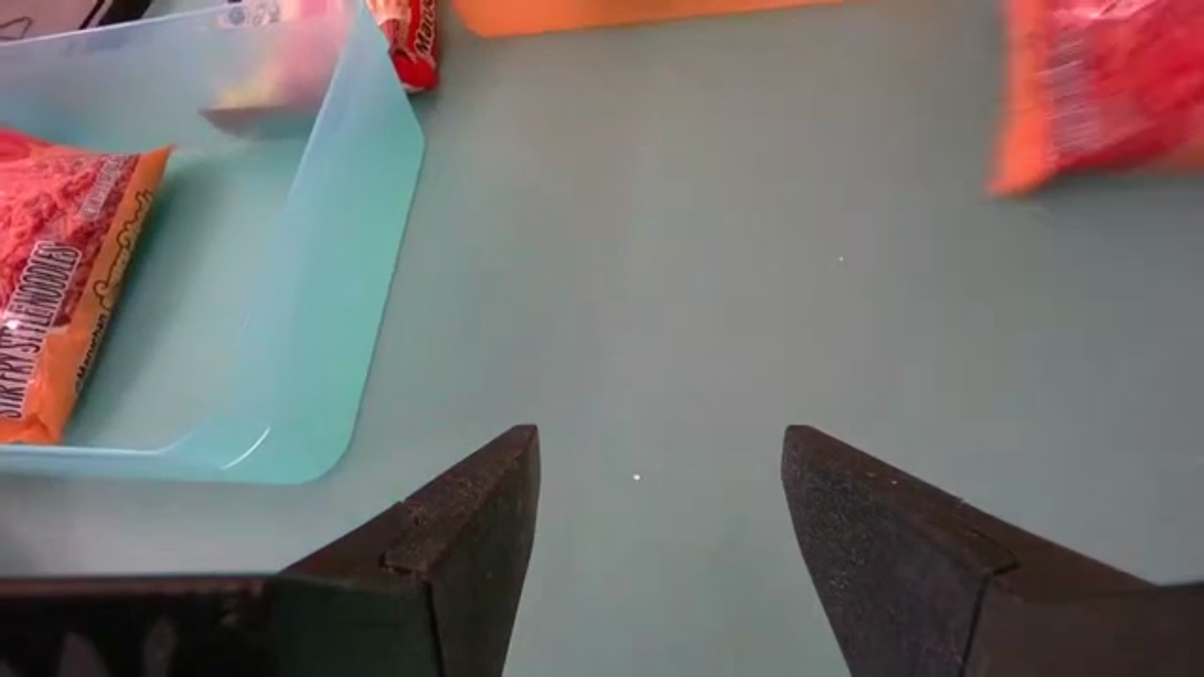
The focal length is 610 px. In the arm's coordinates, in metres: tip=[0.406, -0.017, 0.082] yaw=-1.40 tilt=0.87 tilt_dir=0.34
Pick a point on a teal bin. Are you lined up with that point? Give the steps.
Teal bin: pixel (322, 283)
Where the gripper would land if lowered vertically: (697, 542)
Gap right in the picture: about -0.113 m
Gap up in the picture: about 0.077 m
Picture right, in the arm's axes = (cos(yaw), sin(yaw)) = (cos(-1.40), sin(-1.40)) = (0.170, -0.985)
Picture up, in the arm's axes = (-sin(yaw), cos(yaw)) = (0.985, 0.170)
Move = gap right * picture right + gap up * picture up = -0.113 * (0.170, -0.985) + 0.077 * (0.985, 0.170) = (0.057, 0.124) m
Goal = tip + move = (0.406, -0.017) + (0.057, 0.124) = (0.463, 0.107) m
Distance to move = sqrt(0.057^2 + 0.124^2) = 0.136 m
Lined up (within 0.02 m)? 0.136 >= 0.02, so no
